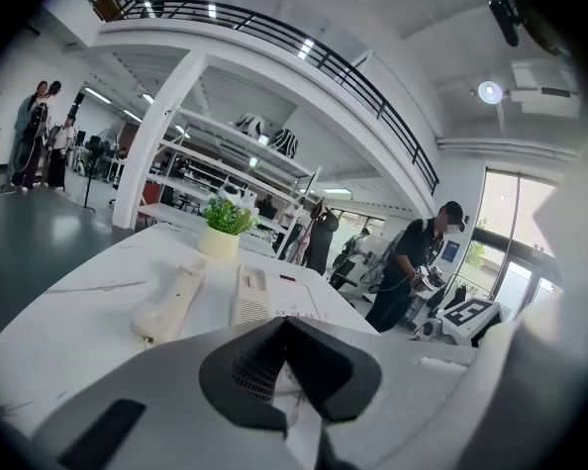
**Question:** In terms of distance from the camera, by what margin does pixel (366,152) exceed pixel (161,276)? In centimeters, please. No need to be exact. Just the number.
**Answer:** 176

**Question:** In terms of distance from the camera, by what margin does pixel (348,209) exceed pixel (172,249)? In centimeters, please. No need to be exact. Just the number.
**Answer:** 450

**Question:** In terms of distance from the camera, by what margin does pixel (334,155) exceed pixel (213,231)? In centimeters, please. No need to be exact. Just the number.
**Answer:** 253

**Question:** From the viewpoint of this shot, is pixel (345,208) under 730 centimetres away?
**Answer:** yes

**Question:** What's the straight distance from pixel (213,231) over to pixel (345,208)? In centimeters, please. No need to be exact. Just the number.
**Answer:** 502

